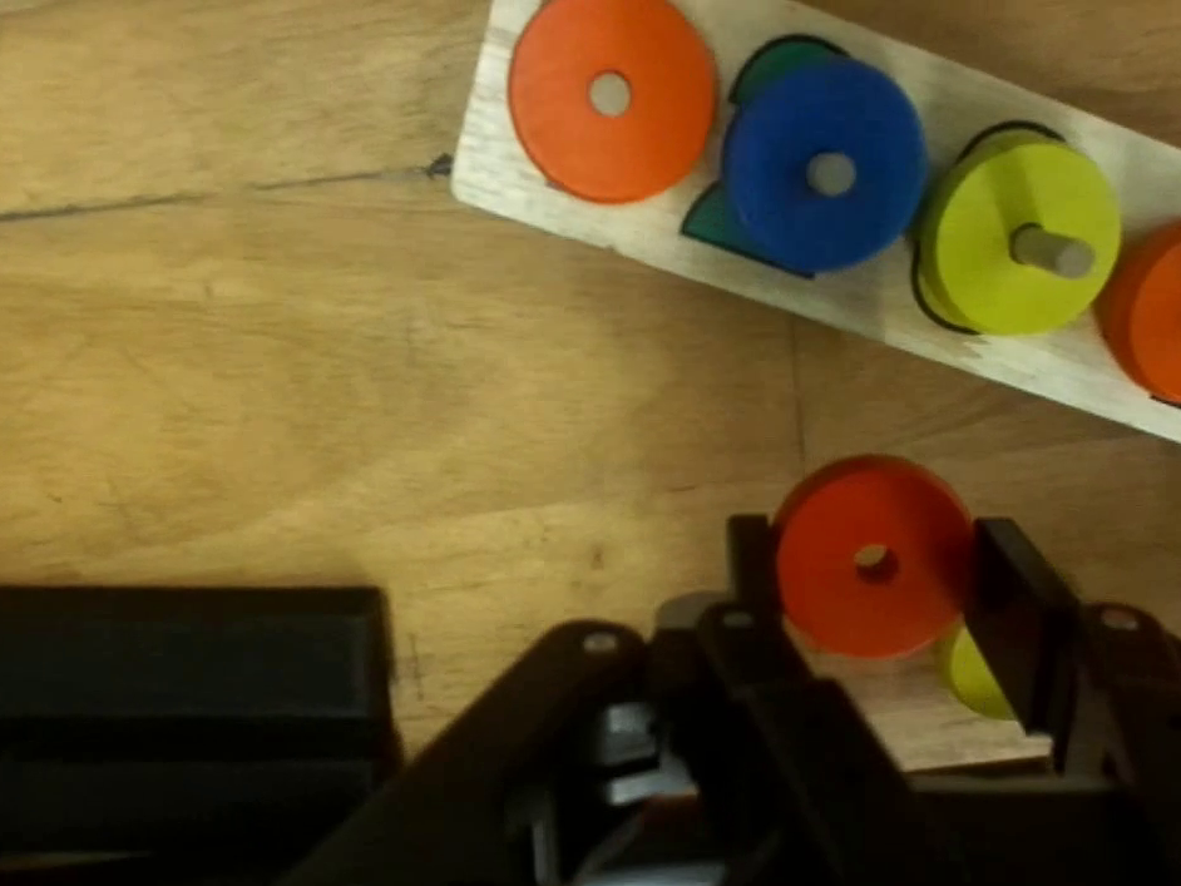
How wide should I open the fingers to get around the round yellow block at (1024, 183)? Just about 1.5 in.
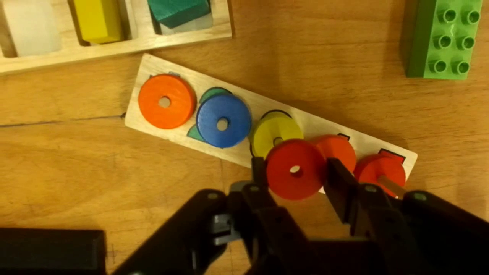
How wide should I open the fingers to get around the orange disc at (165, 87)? Just about 1.5 in.
